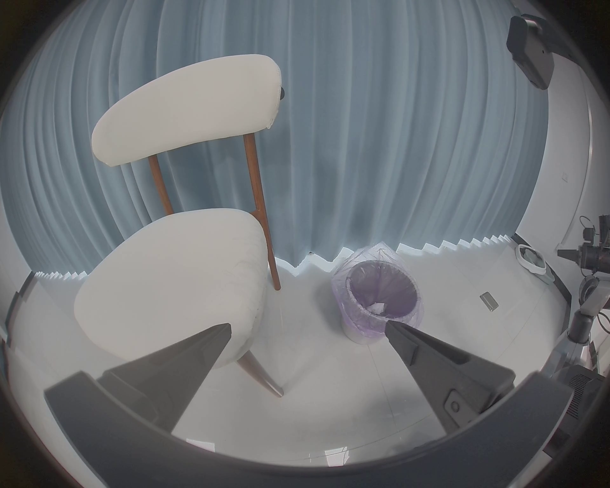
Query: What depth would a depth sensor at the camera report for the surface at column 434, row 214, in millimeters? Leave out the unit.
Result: 763
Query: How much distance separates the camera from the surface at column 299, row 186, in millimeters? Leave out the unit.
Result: 582
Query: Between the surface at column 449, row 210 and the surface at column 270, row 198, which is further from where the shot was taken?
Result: surface at column 449, row 210
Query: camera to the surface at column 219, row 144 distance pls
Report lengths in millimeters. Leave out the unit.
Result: 449
